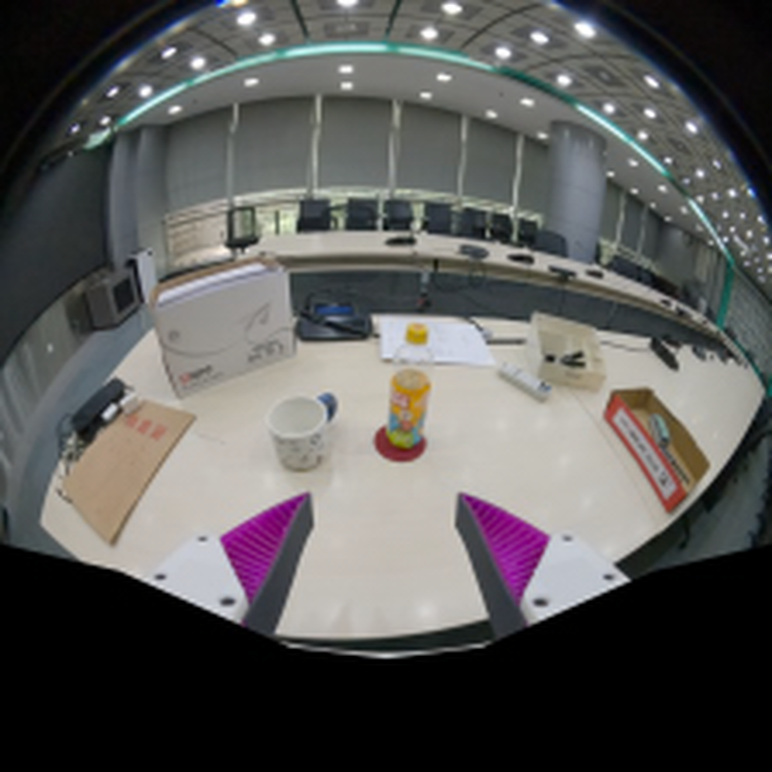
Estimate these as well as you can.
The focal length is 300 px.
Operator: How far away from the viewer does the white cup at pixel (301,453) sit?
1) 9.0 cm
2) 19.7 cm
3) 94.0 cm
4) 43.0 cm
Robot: 4
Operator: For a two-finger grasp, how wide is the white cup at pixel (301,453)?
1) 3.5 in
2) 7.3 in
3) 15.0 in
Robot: 1
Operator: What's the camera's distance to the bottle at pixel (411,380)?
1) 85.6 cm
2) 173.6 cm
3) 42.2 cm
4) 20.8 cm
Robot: 3
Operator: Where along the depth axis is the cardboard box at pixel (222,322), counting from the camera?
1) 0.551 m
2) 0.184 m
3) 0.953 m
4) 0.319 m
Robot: 1
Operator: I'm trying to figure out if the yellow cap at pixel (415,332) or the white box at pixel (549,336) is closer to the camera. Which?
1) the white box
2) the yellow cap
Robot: 2
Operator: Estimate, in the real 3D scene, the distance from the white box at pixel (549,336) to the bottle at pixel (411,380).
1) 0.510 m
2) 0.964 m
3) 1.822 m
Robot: 1
